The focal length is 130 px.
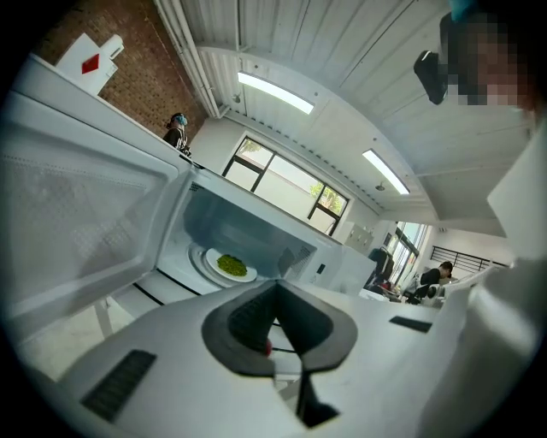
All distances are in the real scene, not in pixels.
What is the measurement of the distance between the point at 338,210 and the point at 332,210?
0.605 feet

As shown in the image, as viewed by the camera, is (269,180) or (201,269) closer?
(201,269)

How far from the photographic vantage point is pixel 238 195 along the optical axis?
220 mm

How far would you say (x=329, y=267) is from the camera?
0.840ft

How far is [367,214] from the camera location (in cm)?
318.9

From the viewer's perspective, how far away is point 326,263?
0.855 feet

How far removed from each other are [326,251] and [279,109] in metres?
2.605

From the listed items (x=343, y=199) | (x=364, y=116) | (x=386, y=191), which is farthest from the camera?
(x=343, y=199)

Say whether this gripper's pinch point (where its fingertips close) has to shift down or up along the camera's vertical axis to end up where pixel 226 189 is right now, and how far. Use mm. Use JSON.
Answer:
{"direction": "up", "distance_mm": 102}

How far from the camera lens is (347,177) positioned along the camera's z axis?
2.944 metres

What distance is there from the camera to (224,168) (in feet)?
8.756

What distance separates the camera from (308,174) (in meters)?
3.036

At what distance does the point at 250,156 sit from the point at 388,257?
14.946ft

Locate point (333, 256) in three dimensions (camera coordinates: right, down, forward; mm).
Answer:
(128, 84, 259)

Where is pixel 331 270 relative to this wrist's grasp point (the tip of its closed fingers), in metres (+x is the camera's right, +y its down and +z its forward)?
(0.113, 0.061, 0.141)

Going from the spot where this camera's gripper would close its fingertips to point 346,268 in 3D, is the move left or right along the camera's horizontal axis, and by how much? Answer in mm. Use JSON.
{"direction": "right", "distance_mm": 144}

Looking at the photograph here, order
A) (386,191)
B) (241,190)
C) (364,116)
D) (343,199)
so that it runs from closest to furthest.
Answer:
(241,190), (364,116), (386,191), (343,199)

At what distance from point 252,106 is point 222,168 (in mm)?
1441

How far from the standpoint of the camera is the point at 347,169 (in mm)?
2647

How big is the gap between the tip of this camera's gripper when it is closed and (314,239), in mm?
159

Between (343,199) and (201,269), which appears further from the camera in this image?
(343,199)

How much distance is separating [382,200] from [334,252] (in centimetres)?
390.8

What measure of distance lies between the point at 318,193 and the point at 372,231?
2.058 metres

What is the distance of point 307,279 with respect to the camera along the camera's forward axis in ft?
0.870

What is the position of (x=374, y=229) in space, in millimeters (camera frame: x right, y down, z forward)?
(3007, 373, 3303)

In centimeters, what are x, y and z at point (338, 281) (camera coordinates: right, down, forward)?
(13.5, 13.8, 24.2)
